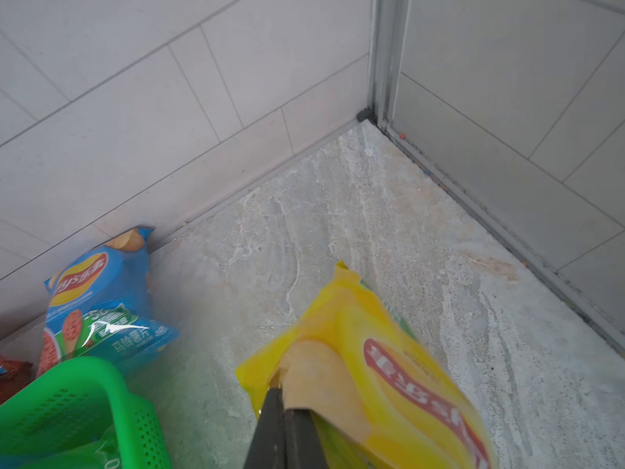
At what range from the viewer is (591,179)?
263 millimetres

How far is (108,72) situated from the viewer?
0.788ft

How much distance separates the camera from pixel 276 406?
75 millimetres

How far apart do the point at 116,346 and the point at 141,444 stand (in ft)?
0.328

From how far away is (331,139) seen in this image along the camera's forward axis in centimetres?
43.5

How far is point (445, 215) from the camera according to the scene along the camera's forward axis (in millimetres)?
343

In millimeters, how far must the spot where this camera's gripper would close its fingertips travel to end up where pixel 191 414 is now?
266

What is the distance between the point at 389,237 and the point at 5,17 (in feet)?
1.307

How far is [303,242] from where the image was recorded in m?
0.356

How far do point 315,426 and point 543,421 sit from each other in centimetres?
28.3

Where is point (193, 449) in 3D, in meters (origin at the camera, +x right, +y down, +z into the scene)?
(-0.129, 0.219, 0.264)

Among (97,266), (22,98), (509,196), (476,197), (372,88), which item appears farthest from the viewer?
(372,88)

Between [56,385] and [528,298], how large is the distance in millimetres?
472

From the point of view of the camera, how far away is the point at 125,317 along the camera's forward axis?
260 mm

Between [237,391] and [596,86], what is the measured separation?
15.90 inches

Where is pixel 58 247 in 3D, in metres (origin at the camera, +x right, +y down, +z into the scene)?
(-0.345, 0.017, 0.319)

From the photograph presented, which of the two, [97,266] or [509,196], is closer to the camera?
[97,266]

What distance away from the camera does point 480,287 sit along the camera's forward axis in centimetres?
29.9

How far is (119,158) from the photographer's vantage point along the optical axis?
0.295m

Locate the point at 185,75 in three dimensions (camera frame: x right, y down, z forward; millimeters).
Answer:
(-139, -161, 280)

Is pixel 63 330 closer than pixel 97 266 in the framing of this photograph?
Yes

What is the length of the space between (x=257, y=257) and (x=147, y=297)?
5.83 inches

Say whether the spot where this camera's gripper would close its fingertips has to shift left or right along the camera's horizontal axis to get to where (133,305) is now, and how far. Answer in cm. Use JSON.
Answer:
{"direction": "left", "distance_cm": 19.6}

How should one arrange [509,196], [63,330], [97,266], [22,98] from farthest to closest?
[509,196], [97,266], [63,330], [22,98]

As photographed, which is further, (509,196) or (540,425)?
(509,196)

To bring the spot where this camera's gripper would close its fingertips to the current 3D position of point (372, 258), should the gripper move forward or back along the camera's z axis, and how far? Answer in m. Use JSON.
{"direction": "forward", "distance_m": 0.239}

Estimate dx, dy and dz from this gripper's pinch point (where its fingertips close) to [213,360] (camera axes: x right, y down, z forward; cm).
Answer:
(-11.2, 8.9, 21.1)
